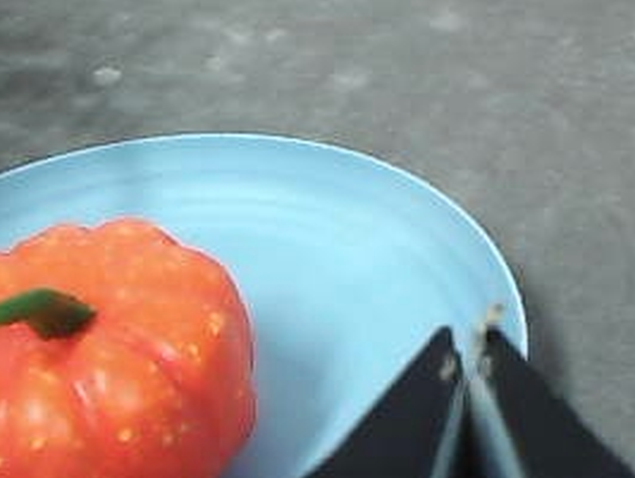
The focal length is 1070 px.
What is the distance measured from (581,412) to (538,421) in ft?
0.62

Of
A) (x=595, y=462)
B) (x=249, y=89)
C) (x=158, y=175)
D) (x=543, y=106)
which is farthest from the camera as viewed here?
(x=249, y=89)

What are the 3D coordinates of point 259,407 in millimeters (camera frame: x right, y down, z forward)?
(-15, 44, 295)

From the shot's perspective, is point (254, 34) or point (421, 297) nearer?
point (421, 297)

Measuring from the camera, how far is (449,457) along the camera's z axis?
10.4 cm

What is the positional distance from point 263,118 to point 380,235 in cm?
10.3

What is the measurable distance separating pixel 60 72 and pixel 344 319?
20.2 cm

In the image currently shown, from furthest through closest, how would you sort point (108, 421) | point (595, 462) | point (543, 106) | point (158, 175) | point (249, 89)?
point (249, 89) > point (543, 106) > point (158, 175) > point (108, 421) > point (595, 462)

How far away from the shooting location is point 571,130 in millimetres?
387

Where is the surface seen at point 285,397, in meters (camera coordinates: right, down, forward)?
(-0.008, 0.042, 0.297)

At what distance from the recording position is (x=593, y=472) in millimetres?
92

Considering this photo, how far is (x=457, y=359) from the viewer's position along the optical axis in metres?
0.12

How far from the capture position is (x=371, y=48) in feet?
1.48

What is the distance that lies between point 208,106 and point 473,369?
1.060ft

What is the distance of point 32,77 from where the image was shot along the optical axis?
0.46 metres

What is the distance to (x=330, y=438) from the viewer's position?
283mm

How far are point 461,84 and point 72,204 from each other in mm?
156

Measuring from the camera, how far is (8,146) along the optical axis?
1.369 ft

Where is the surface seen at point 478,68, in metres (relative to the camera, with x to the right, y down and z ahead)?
(0.065, -0.069, 0.430)

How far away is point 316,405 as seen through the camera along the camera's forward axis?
0.29m

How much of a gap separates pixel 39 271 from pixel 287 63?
209mm

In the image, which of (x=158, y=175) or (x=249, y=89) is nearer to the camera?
(x=158, y=175)

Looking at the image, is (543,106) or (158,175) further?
(543,106)
